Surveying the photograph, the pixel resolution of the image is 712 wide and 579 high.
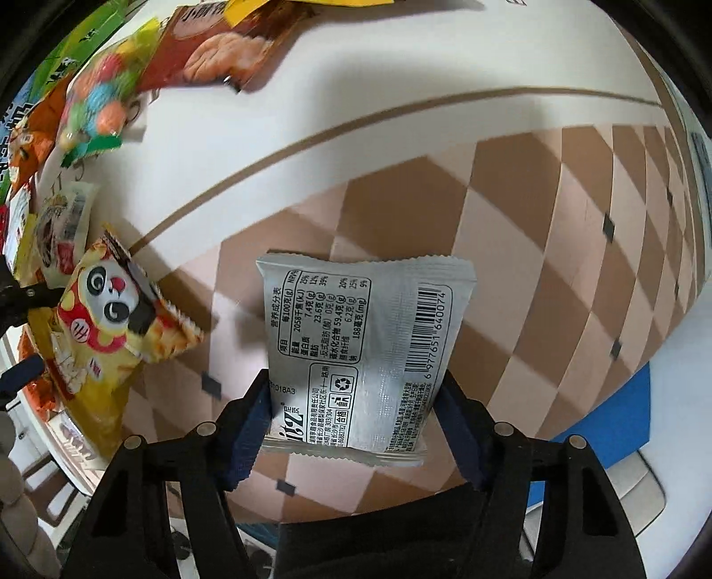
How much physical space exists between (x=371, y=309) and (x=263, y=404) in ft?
0.18

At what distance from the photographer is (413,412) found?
10.1cm

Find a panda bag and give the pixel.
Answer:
(116, 329)

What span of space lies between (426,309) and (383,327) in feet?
0.05

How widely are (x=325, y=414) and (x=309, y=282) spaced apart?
5.2 cm

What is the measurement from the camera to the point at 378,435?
0.11 meters

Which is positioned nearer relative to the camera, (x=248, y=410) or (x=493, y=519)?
(x=493, y=519)

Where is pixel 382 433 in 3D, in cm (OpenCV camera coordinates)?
(1.3, 5.5, 10.6)

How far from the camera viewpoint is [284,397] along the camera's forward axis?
9.9cm

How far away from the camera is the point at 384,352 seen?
9.2cm

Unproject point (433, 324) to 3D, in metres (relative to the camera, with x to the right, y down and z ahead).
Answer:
(0.027, 0.007, 0.089)

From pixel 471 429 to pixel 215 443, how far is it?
73 mm

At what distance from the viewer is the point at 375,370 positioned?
0.309ft

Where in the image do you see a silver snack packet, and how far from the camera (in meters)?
(363, 338), 0.091 meters

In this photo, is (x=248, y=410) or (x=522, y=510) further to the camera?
(x=248, y=410)

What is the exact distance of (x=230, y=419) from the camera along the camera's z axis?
7.3cm

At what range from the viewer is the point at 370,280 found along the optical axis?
0.289 ft

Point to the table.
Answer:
(534,249)

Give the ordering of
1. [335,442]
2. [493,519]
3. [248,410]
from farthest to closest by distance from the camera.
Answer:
[335,442] > [248,410] > [493,519]

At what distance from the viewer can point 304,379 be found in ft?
0.32
